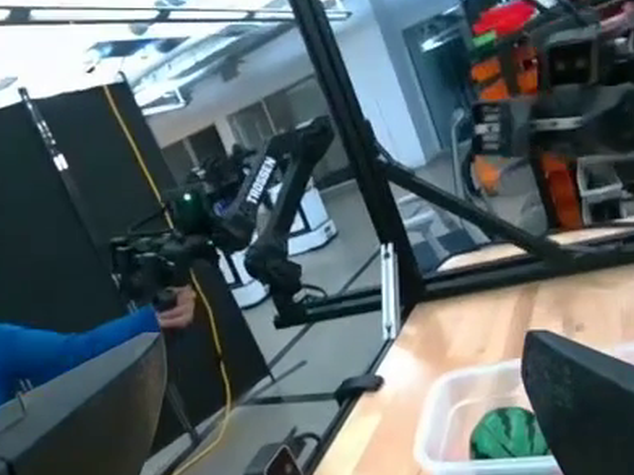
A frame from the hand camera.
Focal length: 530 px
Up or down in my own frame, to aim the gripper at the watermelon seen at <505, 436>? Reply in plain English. For pointing at the watermelon seen at <505, 436>, the required vertical shift in the gripper's own frame is down.
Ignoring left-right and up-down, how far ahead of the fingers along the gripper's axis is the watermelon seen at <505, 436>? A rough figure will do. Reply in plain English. To be level with the watermelon seen at <505, 436>, the gripper must still advance 20 cm.
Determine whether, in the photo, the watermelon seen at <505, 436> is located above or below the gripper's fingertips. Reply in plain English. The watermelon seen at <505, 436> appears below the gripper's fingertips in the photo.
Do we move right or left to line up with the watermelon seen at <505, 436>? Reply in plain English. Measured against the claw, the watermelon seen at <505, 436> lies right.
